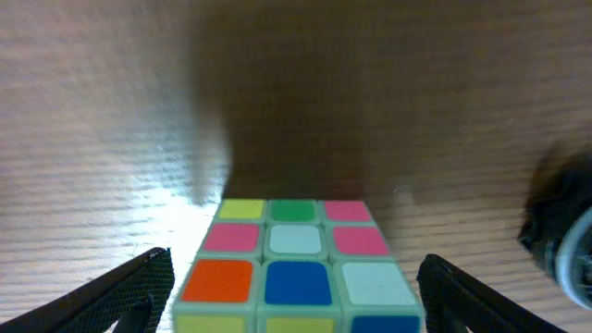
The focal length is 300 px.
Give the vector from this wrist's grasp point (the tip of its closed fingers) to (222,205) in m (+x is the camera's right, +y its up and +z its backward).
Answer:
(-0.025, 0.020, -0.012)

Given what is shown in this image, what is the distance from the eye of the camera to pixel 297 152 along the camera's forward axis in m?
0.112

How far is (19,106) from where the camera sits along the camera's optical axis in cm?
10.4

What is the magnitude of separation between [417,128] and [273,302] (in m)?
0.080

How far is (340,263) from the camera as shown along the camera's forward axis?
79mm

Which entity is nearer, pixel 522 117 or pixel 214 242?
pixel 214 242

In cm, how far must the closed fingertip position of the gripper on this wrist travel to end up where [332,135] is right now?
5.0

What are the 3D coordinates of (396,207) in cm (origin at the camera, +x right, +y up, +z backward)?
(4.1, -1.7, -12.0)

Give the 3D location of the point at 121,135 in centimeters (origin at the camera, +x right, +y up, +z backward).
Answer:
(-6.2, 1.1, -10.8)

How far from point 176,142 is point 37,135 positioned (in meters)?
0.050

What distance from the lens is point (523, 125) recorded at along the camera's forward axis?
0.111 metres

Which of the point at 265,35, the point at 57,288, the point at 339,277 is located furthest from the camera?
the point at 57,288

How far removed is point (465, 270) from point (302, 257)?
0.092m

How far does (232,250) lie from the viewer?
3.17 inches

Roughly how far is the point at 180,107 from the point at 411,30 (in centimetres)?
8.3

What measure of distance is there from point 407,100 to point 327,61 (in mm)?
32

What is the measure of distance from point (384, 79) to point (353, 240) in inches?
2.21

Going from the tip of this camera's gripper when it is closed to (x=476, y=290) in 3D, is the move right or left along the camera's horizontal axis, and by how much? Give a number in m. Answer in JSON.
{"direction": "right", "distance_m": 0.043}

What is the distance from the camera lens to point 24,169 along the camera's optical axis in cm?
11.1

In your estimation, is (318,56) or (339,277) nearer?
(339,277)

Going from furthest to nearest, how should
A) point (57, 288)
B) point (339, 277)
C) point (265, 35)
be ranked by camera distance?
point (57, 288), point (265, 35), point (339, 277)

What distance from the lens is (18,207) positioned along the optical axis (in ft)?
0.380

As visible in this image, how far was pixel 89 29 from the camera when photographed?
9.7cm

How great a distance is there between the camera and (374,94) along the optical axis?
10.6cm

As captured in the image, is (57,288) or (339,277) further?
(57,288)

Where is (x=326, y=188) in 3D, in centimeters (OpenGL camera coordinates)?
(1.3, -0.9, -11.6)

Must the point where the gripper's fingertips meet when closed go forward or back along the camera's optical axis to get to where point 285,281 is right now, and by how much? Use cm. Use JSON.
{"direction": "back", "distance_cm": 2.4}
